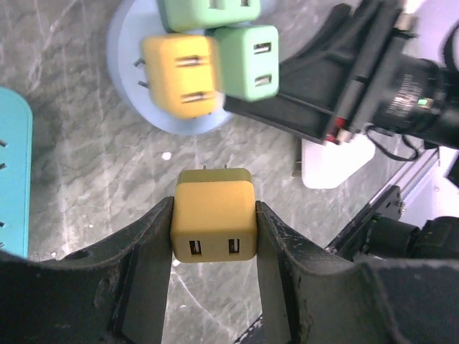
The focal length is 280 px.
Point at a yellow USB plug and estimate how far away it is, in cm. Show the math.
Position in the image: (179, 60)
Edges: (176, 34), (183, 118)
Size in pixels = √((183 − 176)² + (118 − 34)²) = 84 px
True size ≈ 4.4 cm
Depth = focal length × true size / size in pixels = 280 × 4.4 / 84 = 14.7 cm
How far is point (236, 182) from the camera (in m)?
0.141
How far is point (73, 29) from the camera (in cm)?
17.5
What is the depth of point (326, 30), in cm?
21.8
